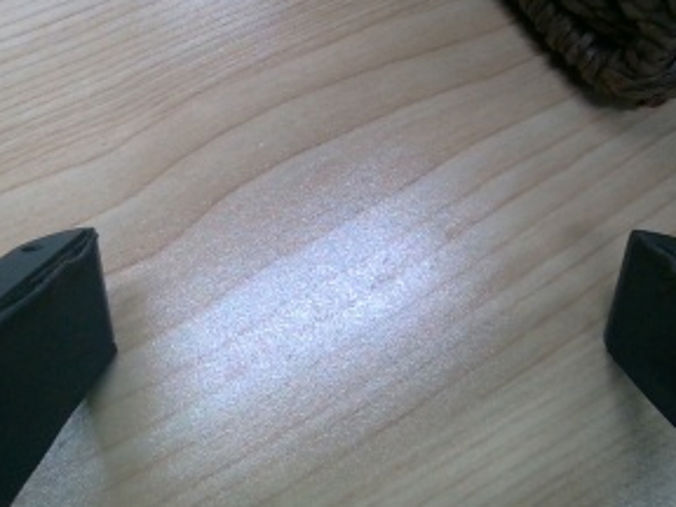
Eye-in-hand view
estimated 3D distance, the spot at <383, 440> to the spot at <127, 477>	4.6 cm
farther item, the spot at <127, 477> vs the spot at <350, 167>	the spot at <350, 167>
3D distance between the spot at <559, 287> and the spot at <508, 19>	7.3 cm
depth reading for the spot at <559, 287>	10.6 cm
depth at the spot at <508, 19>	13.3 cm
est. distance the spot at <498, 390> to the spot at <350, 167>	5.6 cm
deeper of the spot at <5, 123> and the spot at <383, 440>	the spot at <5, 123>
